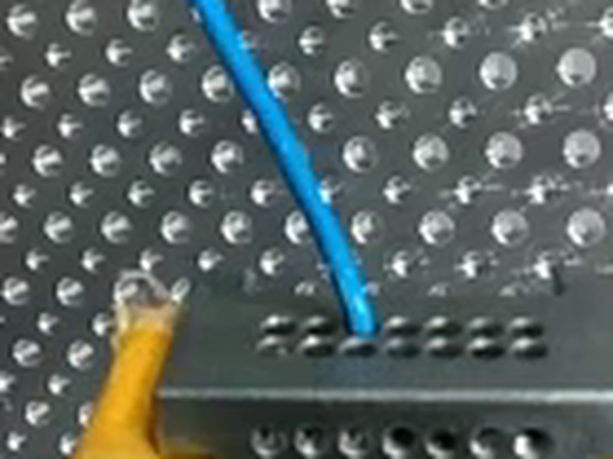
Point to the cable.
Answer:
[218, 15]

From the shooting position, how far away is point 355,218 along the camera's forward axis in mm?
382

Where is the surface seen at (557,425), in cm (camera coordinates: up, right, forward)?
(-1.6, 2.1, 10.7)

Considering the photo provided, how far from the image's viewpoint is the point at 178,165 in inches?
16.03

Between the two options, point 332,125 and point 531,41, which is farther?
point 332,125

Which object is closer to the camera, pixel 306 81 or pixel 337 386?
pixel 337 386

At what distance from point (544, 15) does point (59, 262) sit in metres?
0.178

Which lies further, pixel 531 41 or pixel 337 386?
pixel 531 41

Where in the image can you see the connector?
(394, 364)

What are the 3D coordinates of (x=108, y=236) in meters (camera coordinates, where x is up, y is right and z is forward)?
(-0.002, -0.062, 0.421)

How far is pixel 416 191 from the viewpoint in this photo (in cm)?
37.2

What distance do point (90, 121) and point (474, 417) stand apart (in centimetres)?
31.9

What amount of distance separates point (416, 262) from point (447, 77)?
0.055 m

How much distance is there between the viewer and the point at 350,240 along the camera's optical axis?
15.11 inches

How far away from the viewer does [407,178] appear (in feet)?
1.221

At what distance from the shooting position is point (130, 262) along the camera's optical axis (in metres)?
0.419

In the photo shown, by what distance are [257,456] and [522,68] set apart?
0.254 m

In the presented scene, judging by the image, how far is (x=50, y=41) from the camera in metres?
0.412

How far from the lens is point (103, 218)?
41.9 cm
